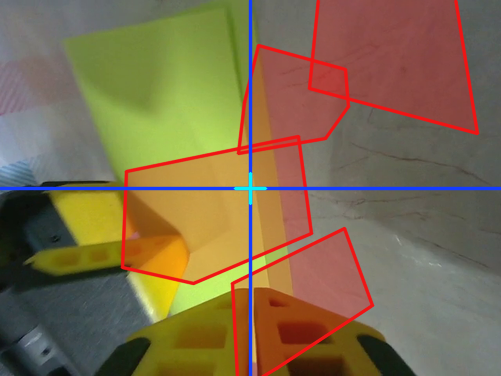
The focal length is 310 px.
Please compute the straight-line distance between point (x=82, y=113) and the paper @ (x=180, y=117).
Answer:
~6 in
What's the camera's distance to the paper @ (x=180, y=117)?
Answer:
About 5 in from the camera.
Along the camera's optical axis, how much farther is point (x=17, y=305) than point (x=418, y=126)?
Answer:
About 1 in.
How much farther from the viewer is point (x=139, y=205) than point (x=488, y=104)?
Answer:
Point (x=139, y=205) sits 3 in further back.
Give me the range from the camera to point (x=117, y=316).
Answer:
Point (x=117, y=316) sits about 5 in away.
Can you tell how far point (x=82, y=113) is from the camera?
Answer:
9 in from the camera.
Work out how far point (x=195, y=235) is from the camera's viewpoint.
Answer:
Estimated at 6 in.
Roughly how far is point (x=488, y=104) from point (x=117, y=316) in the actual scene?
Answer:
~5 in
